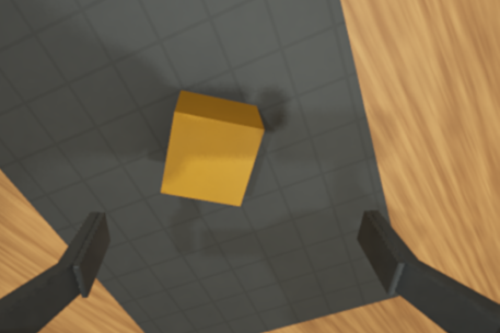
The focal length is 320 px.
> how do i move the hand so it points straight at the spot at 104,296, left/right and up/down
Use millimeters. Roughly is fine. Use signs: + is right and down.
[-113, 170]
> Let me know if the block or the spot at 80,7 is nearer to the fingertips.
block
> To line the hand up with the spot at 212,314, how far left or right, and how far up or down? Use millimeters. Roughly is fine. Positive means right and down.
[-12, 196]
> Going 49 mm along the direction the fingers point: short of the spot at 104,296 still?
Yes
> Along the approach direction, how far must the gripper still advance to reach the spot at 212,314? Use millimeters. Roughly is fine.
94
